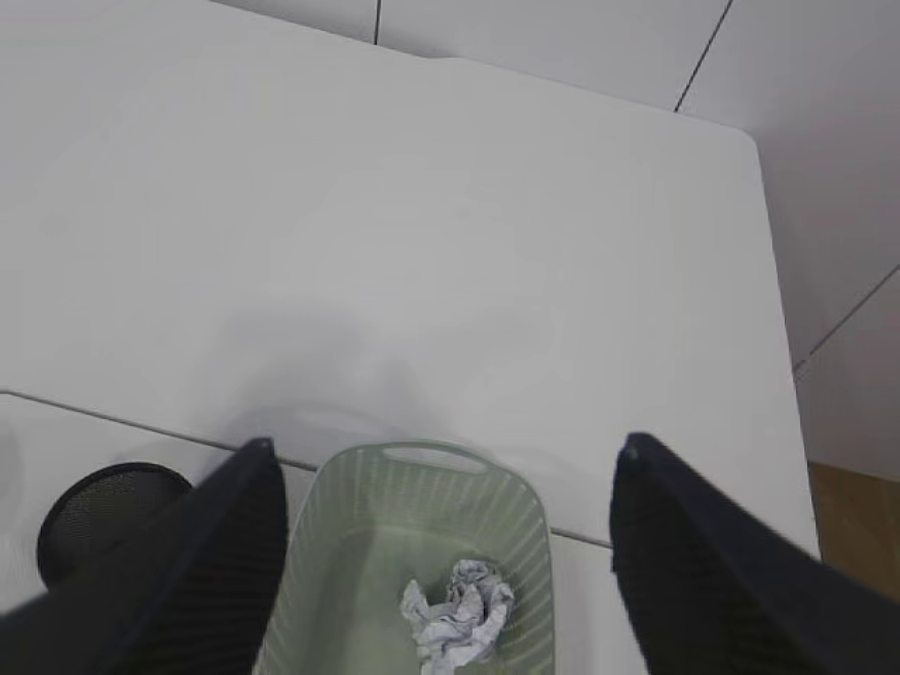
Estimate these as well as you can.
Prompt: How far must the jaws travel forward to reach the level of the pen holder @ x=99, y=513?
Response: ~22.0 cm.

Prompt: how much left or right till im lined up with the waste paper @ x=457, y=612
Response: Right 1.0 cm.

Prompt: If I want the fingers aimed exactly at the pen holder @ x=99, y=513, how do I shift them without going forward?
Response: Left 19.5 cm, then down 19.8 cm.

Prompt: Still short of the waste paper @ x=457, y=612 after the jaws advance 10 cm straight ahead?
Response: Yes.

